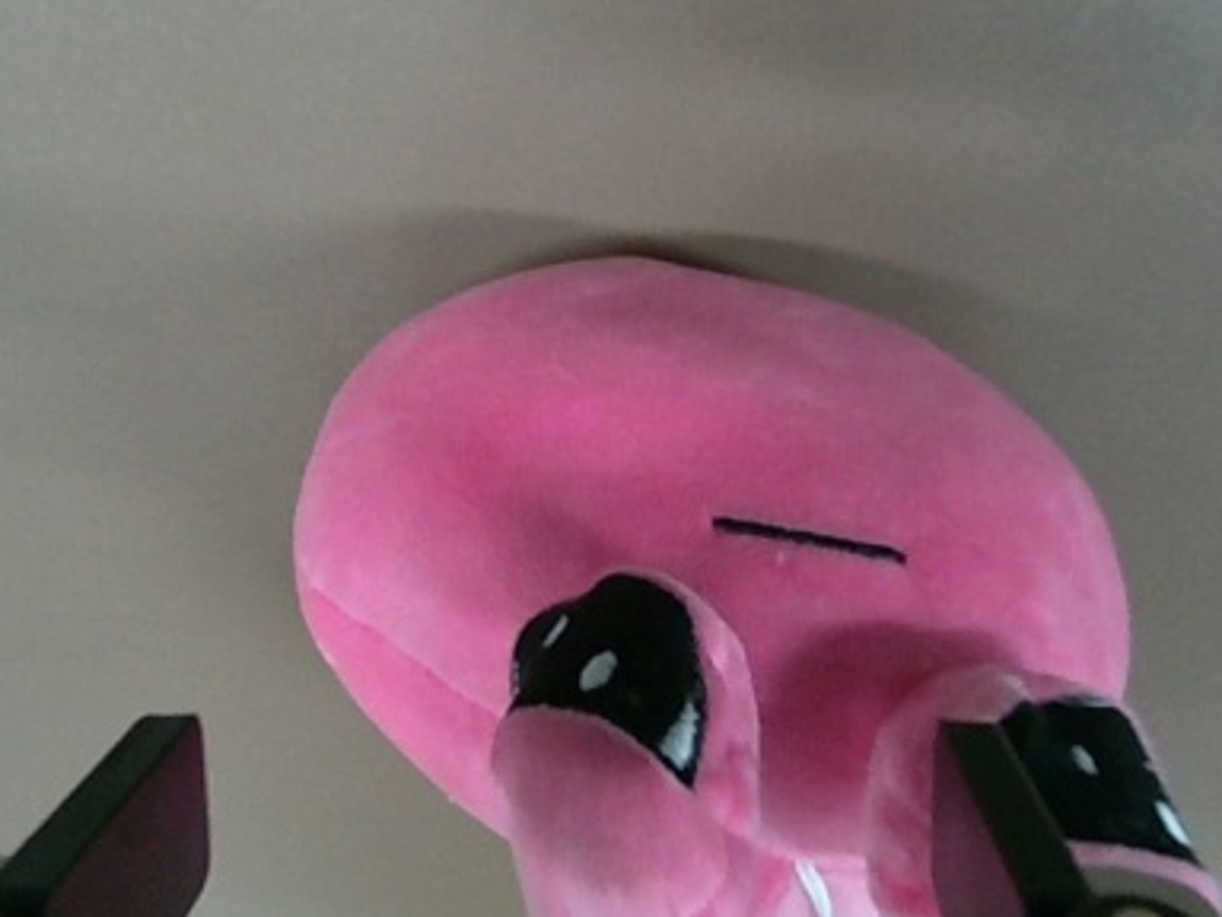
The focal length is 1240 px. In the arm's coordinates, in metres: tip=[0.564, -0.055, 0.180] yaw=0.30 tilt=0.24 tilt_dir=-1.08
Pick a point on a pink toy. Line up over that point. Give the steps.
Pink toy: pixel (669, 542)
Spot straight below the gripper: (569, 781)
Error right in the image ≈ 0.017 m
Error up in the image ≈ 0.005 m
Image right, in the arm's axes = (cos(yaw), sin(yaw)) = (cos(0.30), sin(0.30)) = (0.955, 0.296)
Image up, in the arm's axes = (-sin(yaw), cos(yaw)) = (-0.296, 0.955)
Move = error right × image right + error up × image up = 0.017 × (0.955, 0.296) + 0.005 × (-0.296, 0.955) = (0.015, 0.010) m
Target = tip + move = (0.564, -0.055) + (0.015, 0.010) = (0.579, -0.045) m
Length of the move = √(0.015² + 0.010²) = 0.018 m
Already lined up (within 0.02 m)? 0.018 < 0.02, so yes
